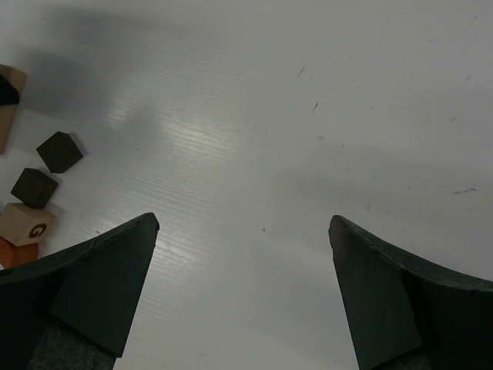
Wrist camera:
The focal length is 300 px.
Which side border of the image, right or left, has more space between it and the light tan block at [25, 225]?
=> right
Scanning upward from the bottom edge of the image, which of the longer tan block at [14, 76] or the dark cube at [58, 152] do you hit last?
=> the longer tan block
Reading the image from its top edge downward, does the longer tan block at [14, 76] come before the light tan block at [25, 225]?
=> yes
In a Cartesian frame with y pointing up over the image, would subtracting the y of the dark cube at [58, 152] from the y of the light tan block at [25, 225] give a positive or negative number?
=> negative
